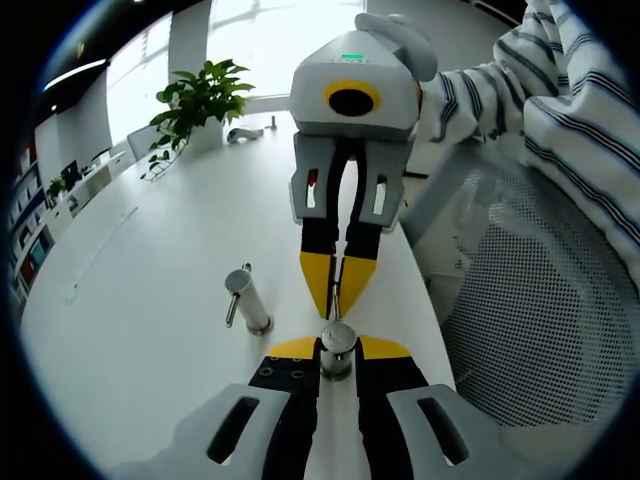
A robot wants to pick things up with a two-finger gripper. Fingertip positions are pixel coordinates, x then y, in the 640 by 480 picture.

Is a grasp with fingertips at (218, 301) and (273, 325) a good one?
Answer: Yes

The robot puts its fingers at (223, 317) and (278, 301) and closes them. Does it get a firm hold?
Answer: Yes

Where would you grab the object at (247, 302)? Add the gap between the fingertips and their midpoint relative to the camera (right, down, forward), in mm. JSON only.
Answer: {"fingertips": [[220, 300], [277, 316]], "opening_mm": 51, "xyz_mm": [-67, 49, 149]}

